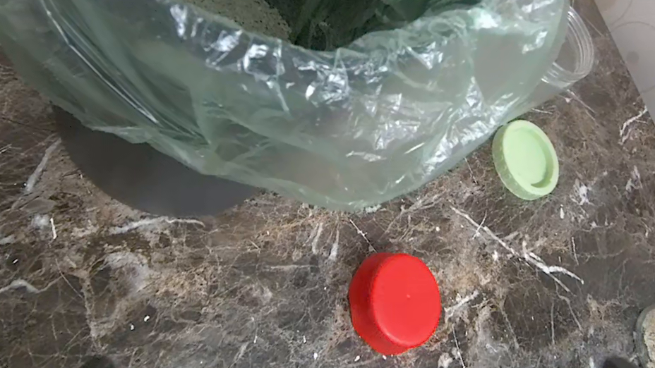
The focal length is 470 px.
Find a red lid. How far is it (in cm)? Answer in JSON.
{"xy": [392, 294], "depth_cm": 36.0}
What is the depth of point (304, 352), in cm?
34.6
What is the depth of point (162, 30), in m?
0.120
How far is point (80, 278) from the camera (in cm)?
29.9
